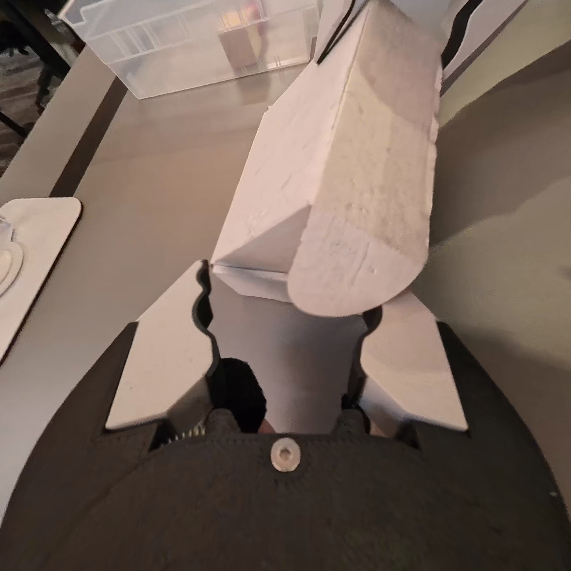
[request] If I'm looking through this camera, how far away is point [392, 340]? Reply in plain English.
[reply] It's 79 millimeters away.
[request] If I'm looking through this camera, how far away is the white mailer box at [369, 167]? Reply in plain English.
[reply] It's 90 millimeters away.
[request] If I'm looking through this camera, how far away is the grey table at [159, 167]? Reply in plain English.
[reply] It's 305 millimeters away.
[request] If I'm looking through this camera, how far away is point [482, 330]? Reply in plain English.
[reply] It's 160 millimeters away.
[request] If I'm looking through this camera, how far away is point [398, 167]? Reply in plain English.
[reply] It's 96 millimeters away.
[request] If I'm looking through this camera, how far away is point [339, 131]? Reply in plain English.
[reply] It's 91 millimeters away.
